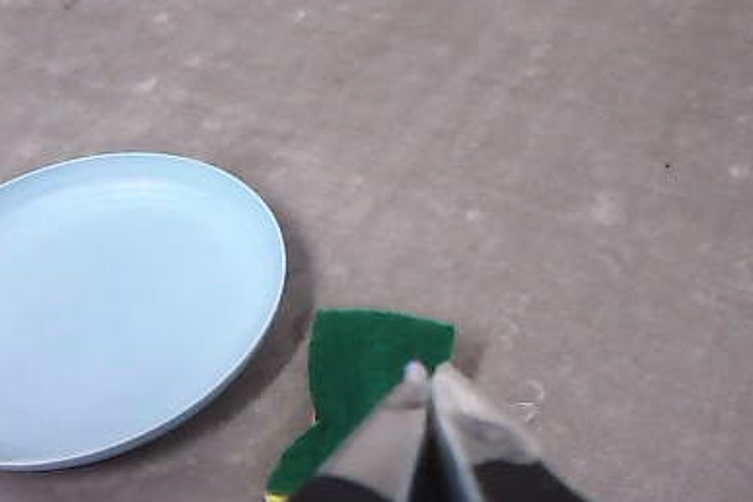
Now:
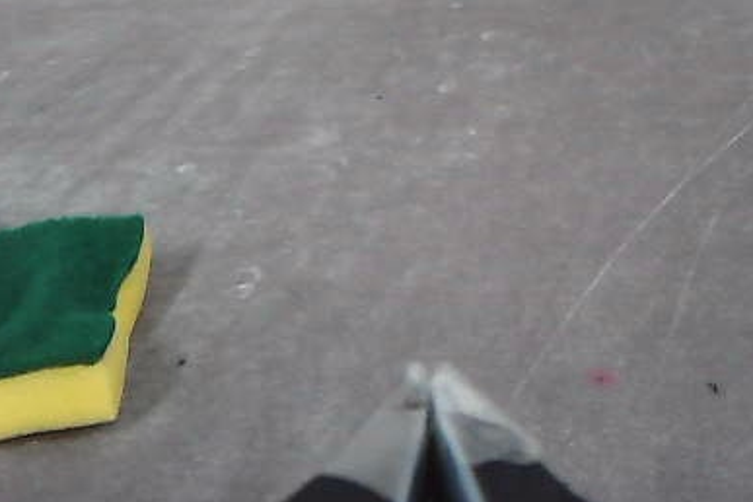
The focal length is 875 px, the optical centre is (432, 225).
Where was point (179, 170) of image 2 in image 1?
[469, 217]
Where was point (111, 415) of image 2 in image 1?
out of view
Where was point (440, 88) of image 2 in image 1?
[732, 170]
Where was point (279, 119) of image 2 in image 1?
[565, 169]
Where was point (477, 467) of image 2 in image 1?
on the gripper
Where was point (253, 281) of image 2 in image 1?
[536, 401]
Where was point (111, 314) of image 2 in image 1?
hidden
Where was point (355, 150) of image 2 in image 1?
[639, 243]
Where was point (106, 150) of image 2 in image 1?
[399, 165]
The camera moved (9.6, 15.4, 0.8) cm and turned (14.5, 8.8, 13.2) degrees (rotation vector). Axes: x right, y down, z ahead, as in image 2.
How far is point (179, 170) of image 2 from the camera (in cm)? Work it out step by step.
Match in image 1: (469, 217)
Lens distortion: small
Corrected for the turn = (469, 217) rotated by (-14.5, -8.8, -13.2) degrees = (357, 449)
Disparity in y = 449 - 170 = 279 px
Pixels from centre = 449 - 225 = 224 px
Depth = (focal length · move down - pixels from centre · move ahead) / disparity = (875 · 15.4 - 224 · 0.8) / 279 = (13475 - 179.2) / 279 = 13295.8 / 279 = 47.7 cm
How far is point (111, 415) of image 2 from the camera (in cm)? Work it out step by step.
Match in image 1: out of view, so can't triangulate
Depth by eye ≈ 31.0 cm
